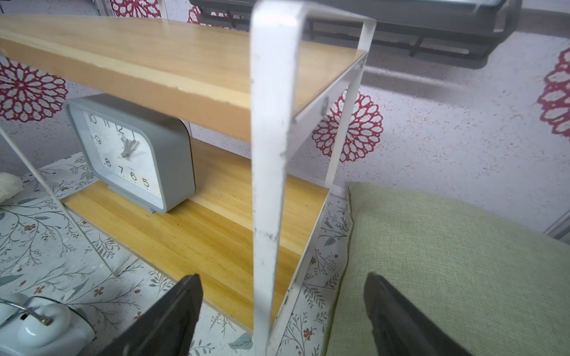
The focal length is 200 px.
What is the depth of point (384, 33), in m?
0.278
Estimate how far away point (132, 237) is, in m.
0.217
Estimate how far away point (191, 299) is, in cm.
9.1
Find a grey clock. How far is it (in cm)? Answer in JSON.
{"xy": [135, 142], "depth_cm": 21.4}
